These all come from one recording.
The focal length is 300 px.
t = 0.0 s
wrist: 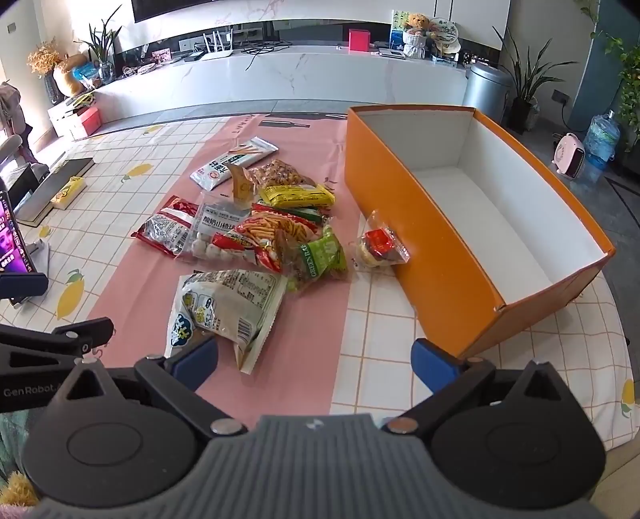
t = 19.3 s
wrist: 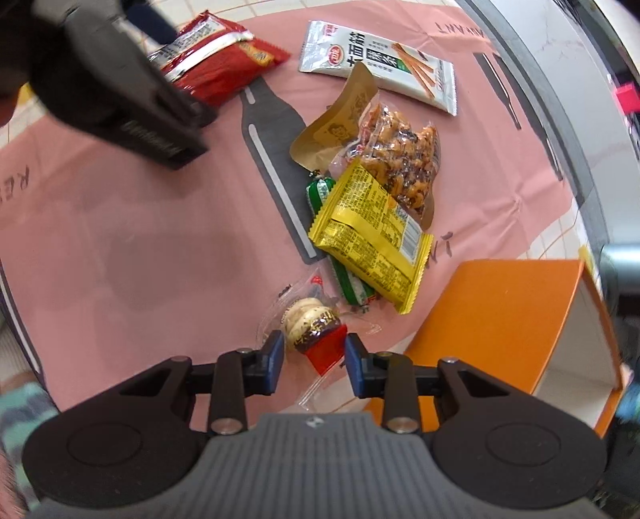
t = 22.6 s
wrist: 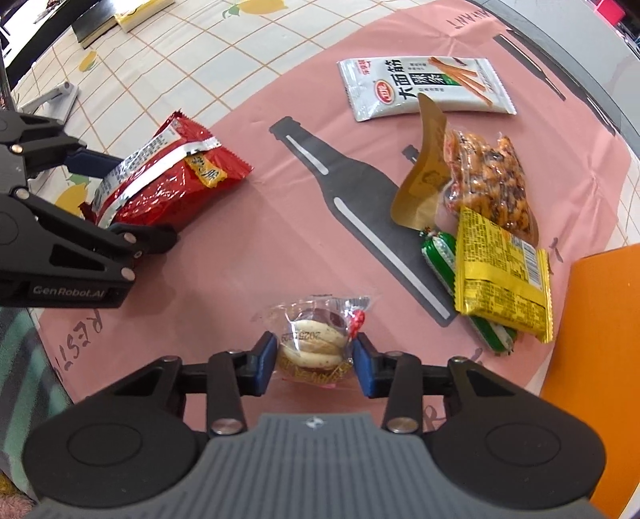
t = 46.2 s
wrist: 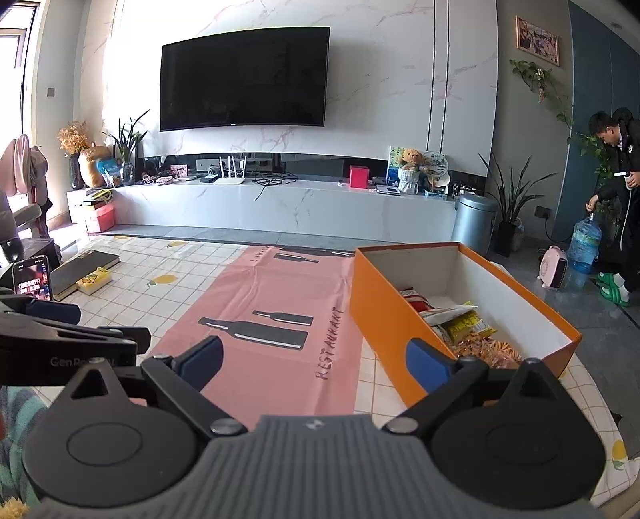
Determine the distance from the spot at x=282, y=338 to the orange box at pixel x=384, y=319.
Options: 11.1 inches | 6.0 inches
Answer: 6.0 inches
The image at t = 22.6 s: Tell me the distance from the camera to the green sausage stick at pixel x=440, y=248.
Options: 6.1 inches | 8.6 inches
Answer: 6.1 inches
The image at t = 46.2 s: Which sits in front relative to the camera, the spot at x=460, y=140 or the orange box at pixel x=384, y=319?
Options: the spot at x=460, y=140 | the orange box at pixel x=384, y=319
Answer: the orange box at pixel x=384, y=319
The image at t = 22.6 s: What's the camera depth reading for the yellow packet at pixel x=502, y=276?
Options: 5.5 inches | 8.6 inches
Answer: 5.5 inches
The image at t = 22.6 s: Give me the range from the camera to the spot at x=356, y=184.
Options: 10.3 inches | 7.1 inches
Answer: 7.1 inches
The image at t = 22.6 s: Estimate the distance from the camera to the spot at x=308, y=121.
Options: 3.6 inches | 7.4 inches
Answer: 7.4 inches
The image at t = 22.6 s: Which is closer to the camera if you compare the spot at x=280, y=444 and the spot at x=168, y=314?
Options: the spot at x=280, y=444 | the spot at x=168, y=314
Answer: the spot at x=280, y=444
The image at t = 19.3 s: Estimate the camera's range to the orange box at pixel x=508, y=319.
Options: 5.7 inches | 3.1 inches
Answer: 5.7 inches
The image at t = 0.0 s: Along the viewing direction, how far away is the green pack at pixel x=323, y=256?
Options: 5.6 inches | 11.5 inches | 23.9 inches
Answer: 11.5 inches
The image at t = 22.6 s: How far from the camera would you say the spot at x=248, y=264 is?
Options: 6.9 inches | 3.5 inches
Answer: 6.9 inches
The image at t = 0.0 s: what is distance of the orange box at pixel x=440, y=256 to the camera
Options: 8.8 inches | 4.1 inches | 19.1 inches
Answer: 8.8 inches
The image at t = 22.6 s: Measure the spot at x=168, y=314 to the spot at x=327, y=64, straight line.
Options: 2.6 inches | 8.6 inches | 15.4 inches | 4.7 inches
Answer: 8.6 inches
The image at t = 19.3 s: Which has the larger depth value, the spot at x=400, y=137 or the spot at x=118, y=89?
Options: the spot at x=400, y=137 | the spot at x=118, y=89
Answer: the spot at x=400, y=137
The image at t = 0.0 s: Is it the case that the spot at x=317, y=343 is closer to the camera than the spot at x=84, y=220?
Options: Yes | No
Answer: Yes
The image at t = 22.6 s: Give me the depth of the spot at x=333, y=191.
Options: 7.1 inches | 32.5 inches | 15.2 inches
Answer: 7.1 inches
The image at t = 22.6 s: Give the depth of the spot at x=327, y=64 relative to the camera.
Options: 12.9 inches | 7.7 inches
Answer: 7.7 inches
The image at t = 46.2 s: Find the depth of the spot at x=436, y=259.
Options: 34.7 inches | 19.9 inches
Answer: 19.9 inches
